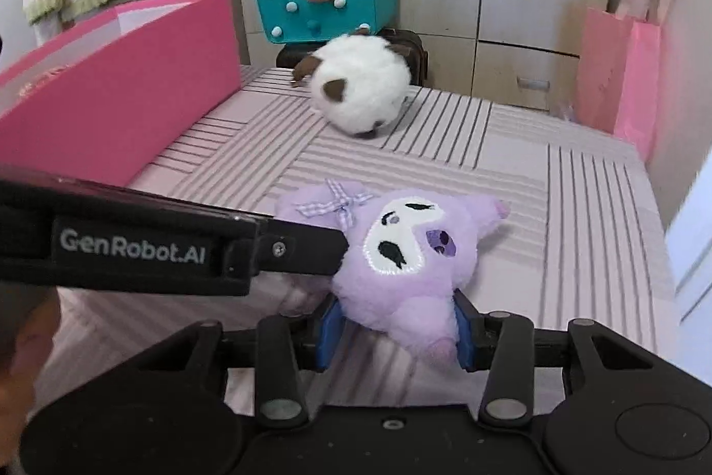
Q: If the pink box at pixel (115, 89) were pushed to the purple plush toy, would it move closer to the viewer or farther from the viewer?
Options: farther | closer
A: closer
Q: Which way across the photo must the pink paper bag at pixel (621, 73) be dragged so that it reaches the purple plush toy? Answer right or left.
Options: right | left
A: left
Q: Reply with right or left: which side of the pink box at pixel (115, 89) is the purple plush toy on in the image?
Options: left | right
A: right
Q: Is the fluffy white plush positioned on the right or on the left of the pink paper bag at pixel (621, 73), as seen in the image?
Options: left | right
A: left
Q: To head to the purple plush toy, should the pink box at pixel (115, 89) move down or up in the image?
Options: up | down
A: down
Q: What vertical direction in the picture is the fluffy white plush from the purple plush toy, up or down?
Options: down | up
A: up
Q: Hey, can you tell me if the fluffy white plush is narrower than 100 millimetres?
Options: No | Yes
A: Yes
